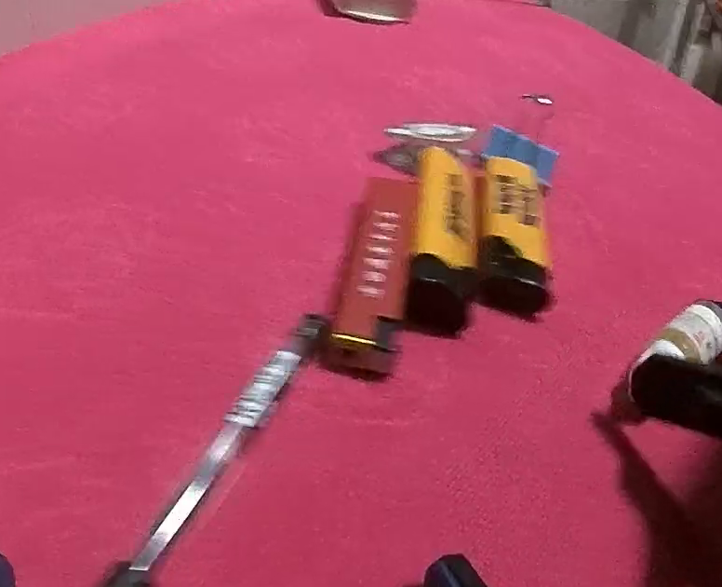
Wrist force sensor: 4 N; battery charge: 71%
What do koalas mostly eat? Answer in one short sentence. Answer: Koalas mostly eat eucalyptus leaves.
Point (135, 445) is less than 200mm from camera, true? Answer: yes
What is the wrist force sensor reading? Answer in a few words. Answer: 4 N
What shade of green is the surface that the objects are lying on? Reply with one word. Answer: Pink
Looking at this photo, is point (593, 563) or point (646, 279) farther from where the picture was taken? Answer: point (646, 279)
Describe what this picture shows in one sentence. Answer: A slightly blurry view of a bright pink surface with two yellow and black cylindrical items, a red box-like item, a blue binder clip and a slim silver rod-like object lying on it.
Give the depth of the pink-red cloth @ (76, 290) relative to the camera. No need to be exact. Answer: ~160mm
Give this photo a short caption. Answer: Small items on a pink surface
